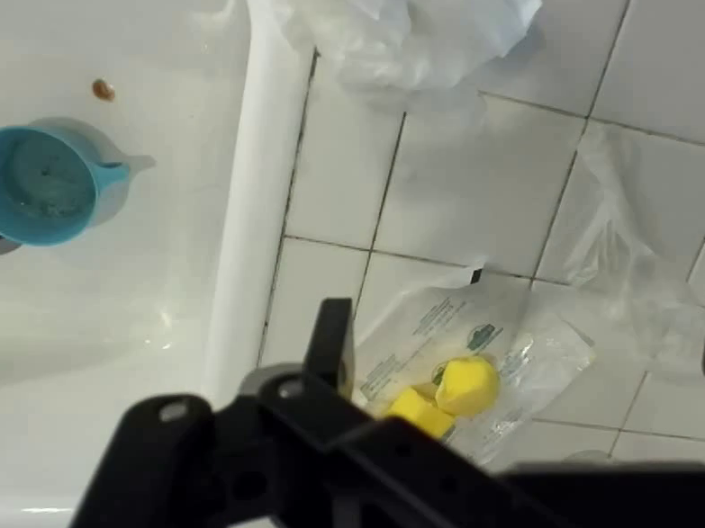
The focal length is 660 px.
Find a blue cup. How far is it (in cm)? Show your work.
Position in the image: (42, 188)
Edge pixels: (0, 236), (71, 129)
Size in the image = √((71 − 0)² + (236 − 129)²) = 128 px
Actual size ≈ 9.7 cm
Depth = focal length × actual size ÷ size in the image = 660 × 9.7 ÷ 128 = 50.0 cm
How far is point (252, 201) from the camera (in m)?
0.390
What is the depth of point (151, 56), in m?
0.523
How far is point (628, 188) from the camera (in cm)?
42.0
